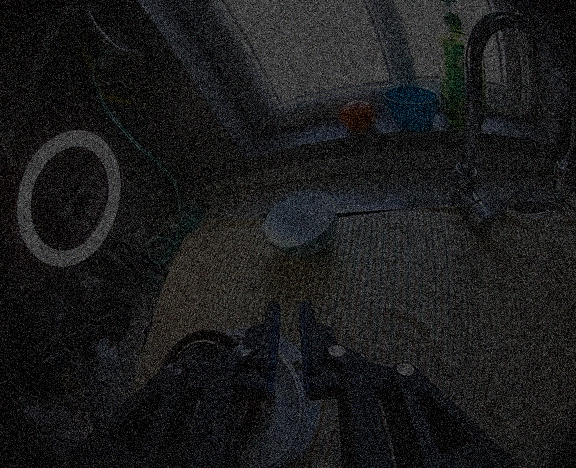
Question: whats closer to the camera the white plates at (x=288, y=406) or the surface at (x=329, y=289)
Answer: The white plates at (x=288, y=406)

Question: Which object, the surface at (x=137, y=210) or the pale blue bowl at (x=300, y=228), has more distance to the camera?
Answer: The surface at (x=137, y=210)

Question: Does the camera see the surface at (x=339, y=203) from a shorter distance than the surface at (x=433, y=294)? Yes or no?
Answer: No

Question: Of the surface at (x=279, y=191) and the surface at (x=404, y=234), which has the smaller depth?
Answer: The surface at (x=404, y=234)

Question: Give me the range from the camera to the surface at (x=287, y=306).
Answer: Approximately 303 millimetres

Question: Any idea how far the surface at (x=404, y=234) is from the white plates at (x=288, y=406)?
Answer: Approximately 275 millimetres

